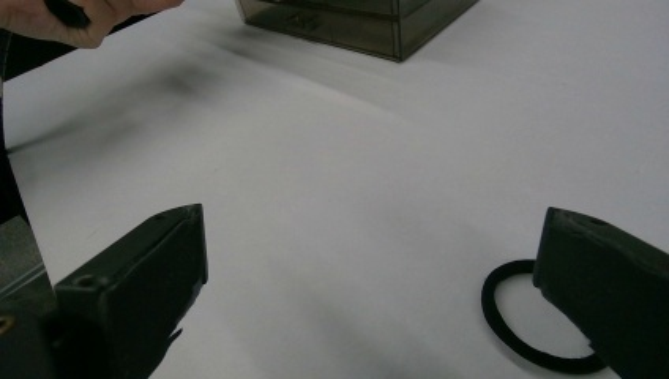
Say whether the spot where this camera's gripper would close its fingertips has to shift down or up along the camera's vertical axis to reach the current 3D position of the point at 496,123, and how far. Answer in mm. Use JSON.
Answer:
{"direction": "up", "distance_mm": 48}

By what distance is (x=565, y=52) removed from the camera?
0.812 ft

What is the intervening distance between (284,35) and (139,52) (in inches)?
7.88

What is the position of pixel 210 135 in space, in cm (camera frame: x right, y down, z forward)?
(-9.9, -4.4, 27.5)

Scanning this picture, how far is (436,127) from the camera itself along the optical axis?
0.735 feet

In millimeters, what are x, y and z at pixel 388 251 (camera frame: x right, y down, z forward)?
(27, 31, 172)

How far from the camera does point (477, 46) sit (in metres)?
0.278

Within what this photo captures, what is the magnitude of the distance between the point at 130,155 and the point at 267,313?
198 mm

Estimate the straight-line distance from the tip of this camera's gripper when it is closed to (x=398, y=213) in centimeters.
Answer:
7.8

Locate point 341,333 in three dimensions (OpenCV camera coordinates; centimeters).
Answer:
(0.3, 6.4, 15.1)

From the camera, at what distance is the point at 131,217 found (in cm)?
22.9

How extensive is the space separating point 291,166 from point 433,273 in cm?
11.6

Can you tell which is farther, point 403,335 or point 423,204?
point 423,204

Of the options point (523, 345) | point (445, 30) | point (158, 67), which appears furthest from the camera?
point (158, 67)

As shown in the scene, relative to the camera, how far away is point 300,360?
0.147m

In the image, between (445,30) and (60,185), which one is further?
(445,30)

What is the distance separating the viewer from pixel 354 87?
27.5 cm

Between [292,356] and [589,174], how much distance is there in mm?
172

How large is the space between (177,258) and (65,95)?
0.428 meters

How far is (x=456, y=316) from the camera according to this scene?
0.145 m

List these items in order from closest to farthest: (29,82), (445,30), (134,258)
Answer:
(134,258)
(445,30)
(29,82)

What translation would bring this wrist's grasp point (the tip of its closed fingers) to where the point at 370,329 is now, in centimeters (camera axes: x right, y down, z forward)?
(0.7, 5.4, 3.7)

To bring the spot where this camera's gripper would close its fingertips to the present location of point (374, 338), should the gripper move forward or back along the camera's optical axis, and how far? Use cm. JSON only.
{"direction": "forward", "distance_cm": 3.4}

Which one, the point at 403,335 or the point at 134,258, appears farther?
the point at 403,335

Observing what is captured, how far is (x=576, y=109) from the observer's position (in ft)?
0.681

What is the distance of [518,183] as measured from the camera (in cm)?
18.1

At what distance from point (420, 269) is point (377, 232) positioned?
30mm
